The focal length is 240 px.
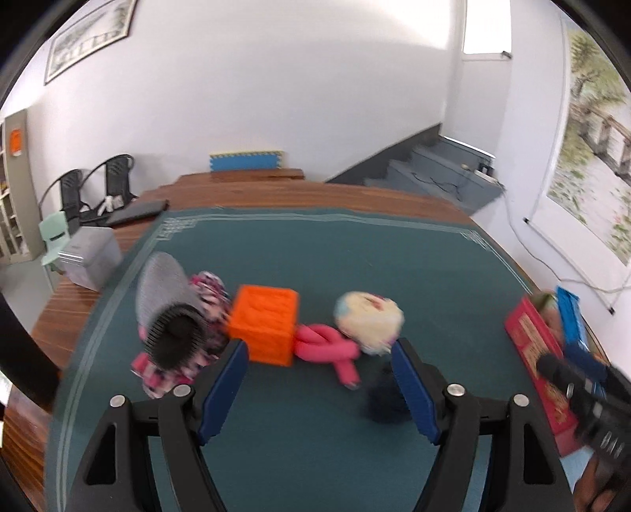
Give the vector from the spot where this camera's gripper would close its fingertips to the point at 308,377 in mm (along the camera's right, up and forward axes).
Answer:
(-9, -59, 84)

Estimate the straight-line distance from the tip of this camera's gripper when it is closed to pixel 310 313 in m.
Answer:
0.146

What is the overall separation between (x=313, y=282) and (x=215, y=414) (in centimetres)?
25.2

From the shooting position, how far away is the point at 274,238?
15.39 inches

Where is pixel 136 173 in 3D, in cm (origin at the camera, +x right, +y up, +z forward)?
(-156.7, 88.9, 150.1)

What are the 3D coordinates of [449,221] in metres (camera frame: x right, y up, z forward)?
(0.343, 0.147, 0.556)

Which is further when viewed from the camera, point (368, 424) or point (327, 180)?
point (327, 180)

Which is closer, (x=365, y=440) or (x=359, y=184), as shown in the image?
(x=365, y=440)

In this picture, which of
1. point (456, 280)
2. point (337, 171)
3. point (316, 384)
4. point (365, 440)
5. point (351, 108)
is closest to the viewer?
point (365, 440)

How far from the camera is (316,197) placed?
54.6 centimetres

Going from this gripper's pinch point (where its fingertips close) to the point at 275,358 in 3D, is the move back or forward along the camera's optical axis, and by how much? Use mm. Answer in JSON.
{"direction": "forward", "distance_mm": 82}

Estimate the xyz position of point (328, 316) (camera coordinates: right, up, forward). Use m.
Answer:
(0.012, -0.045, 0.275)

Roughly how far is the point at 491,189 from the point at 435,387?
5.365 ft

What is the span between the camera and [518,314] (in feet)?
0.837

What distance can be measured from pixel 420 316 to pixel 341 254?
15.4 cm

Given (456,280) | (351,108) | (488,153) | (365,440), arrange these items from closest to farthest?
(365,440) < (456,280) < (488,153) < (351,108)

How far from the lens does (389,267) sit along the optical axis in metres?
0.362

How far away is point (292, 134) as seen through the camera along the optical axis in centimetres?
164.4

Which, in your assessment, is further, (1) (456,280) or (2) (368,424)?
(1) (456,280)

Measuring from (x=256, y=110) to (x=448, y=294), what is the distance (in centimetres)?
183.2

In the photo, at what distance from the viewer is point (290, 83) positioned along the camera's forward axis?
1.359m

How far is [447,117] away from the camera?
63.22 inches

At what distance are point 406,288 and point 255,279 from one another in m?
0.207

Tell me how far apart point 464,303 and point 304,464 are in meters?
0.304

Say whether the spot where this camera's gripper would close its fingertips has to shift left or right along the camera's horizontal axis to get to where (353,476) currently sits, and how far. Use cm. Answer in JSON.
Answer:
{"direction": "right", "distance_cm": 2.8}

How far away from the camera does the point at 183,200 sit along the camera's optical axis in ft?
1.626

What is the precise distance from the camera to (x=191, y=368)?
16.3cm
